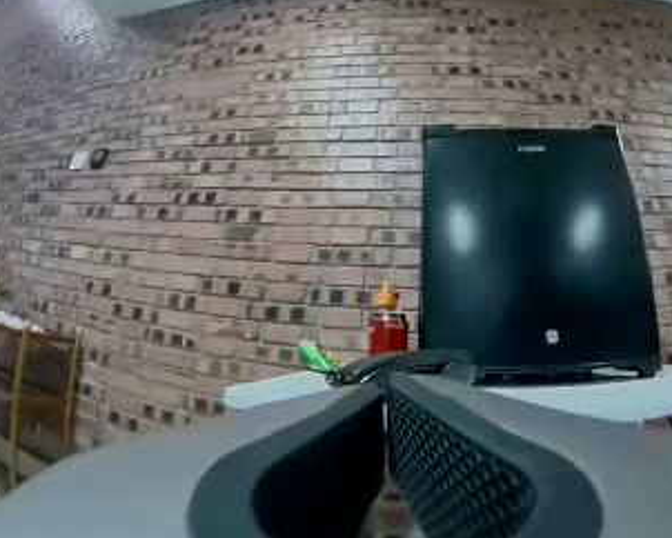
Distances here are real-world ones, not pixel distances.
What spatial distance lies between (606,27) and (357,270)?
1526mm

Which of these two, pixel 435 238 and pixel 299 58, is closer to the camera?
pixel 435 238

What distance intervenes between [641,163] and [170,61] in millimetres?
2047

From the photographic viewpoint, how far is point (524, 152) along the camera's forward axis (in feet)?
1.759

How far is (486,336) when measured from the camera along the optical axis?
0.495 meters

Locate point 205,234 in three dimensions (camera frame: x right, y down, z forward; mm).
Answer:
(-436, -108, 1104)

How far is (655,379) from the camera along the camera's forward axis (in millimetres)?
400

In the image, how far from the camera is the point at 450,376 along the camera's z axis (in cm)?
39.3

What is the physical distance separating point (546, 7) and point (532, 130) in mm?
1147

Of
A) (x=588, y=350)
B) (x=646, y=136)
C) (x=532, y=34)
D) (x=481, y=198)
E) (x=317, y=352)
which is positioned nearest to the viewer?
(x=588, y=350)

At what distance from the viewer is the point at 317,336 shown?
0.955m

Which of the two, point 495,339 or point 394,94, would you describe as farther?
point 394,94

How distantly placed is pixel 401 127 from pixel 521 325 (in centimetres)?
79.8

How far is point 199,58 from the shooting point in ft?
4.363

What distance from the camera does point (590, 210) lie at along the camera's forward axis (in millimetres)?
484

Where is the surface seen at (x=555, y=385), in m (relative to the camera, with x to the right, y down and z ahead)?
(0.336, 0.196, 0.458)

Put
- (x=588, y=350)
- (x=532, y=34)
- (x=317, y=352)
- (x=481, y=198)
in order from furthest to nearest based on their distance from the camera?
(x=532, y=34)
(x=317, y=352)
(x=481, y=198)
(x=588, y=350)

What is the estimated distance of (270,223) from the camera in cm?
106.0

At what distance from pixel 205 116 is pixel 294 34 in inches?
20.75

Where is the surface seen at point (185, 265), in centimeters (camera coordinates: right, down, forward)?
(-49.8, -0.3, 109.6)

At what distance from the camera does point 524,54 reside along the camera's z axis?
1.004m

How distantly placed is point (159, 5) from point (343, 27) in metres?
1.272

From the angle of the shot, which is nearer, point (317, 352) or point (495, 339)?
point (495, 339)
